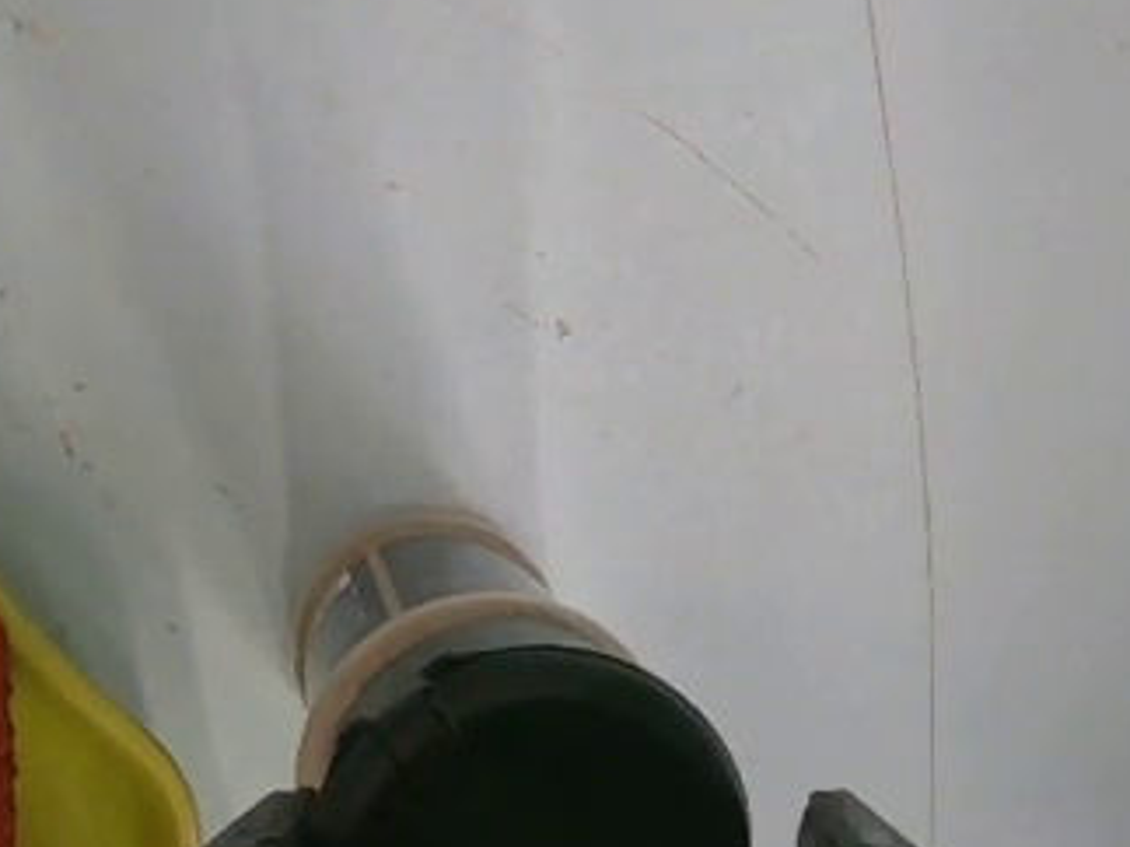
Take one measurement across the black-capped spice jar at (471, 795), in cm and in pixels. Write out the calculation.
Real size ≈ 3.9 cm
Edges: (304, 799), (742, 791)
Apparent size = √((742 − 304)² + (799 − 791)²) = 438 px
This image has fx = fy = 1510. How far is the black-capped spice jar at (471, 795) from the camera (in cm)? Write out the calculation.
Distance = focal length × real size / apparent size = 1510 × 3.9 / 438 = 13.4 cm
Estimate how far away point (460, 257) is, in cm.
22.2
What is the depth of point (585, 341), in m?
0.228
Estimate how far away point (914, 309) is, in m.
0.235
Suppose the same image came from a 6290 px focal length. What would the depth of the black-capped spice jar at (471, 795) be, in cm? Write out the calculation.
Distance = focal length × real size / apparent size = 6290 × 3.9 / 438 = 56.0 cm
